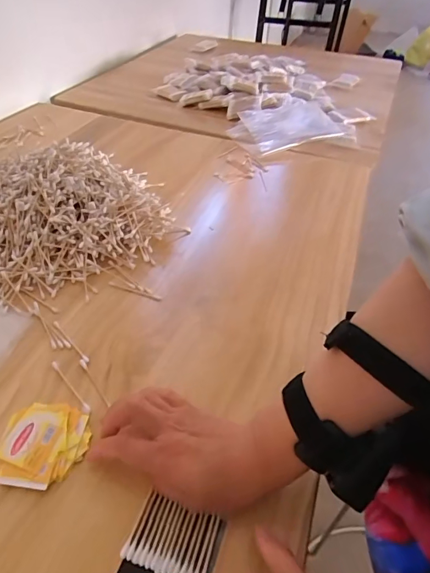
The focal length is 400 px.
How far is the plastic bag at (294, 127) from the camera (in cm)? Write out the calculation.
Edge pixels: (228, 134), (347, 129)
Actual size ≈ 26.0 cm
Apparent size = sqrt((347 - 228)^2 + (134 - 129)^2) = 119 px
Distance from the camera = focal length * actual size / apparent size = 400 * 26.0 / 119 = 87.4 cm
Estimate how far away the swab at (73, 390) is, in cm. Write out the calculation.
Edge pixels: (51, 362), (89, 413)
Actual size ≈ 6.2 cm
Apparent size = sqrt((89 - 51)^2 + (413 - 362)^2) = 64 px
Distance from the camera = focal length * actual size / apparent size = 400 * 6.2 / 64 = 38.8 cm
